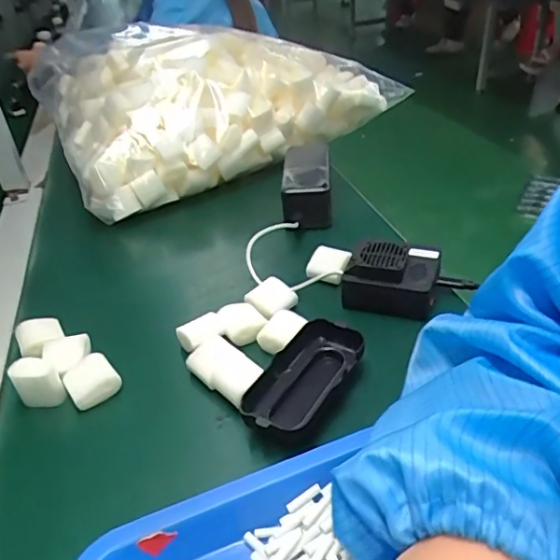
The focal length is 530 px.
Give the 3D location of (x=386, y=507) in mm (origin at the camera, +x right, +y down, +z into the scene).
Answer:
(45, 95, 221)

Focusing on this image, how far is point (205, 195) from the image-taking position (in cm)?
69.4

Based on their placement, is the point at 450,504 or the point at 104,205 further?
the point at 104,205

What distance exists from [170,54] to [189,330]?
438mm

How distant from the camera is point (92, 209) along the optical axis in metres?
0.624

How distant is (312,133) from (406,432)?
1.810 feet

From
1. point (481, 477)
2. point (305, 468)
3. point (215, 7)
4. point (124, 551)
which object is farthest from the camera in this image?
point (215, 7)

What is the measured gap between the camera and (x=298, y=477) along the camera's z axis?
312 millimetres

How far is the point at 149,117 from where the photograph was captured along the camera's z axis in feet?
2.317

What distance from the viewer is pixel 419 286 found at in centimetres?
44.0

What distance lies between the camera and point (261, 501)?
0.308m

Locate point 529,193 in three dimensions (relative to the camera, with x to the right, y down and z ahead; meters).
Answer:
(1.021, -0.353, 2.168)

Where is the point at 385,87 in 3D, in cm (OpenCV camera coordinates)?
(15.0, -27.3, 75.2)

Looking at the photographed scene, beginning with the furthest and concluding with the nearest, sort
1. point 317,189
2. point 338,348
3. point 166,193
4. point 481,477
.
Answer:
point 166,193 > point 317,189 > point 338,348 > point 481,477

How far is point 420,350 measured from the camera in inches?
14.13

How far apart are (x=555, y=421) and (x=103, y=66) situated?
73.1 cm

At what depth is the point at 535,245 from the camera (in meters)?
0.297

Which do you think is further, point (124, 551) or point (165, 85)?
point (165, 85)

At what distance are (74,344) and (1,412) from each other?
0.072m

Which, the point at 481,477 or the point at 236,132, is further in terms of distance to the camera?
the point at 236,132

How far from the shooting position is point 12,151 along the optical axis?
0.753m

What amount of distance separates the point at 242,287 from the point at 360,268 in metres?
0.203

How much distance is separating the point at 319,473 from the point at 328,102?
540 mm
